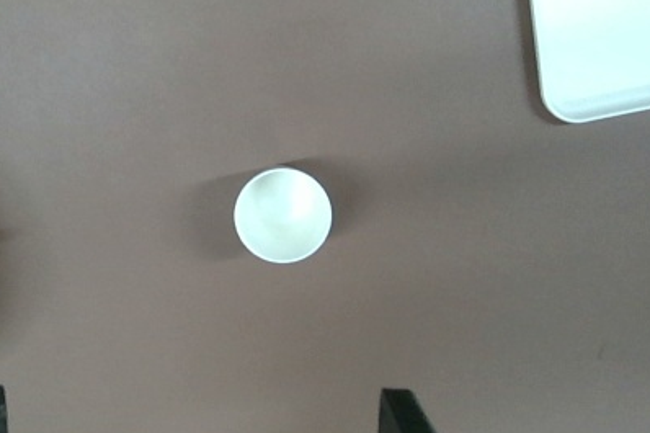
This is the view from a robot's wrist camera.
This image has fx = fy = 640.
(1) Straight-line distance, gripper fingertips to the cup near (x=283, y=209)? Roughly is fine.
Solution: 0.39 m.
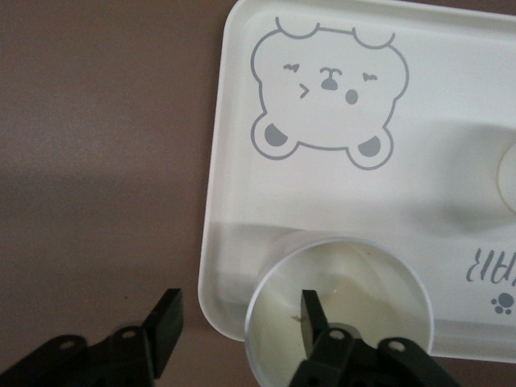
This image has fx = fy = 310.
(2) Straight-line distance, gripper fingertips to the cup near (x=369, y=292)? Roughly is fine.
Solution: 0.07 m.
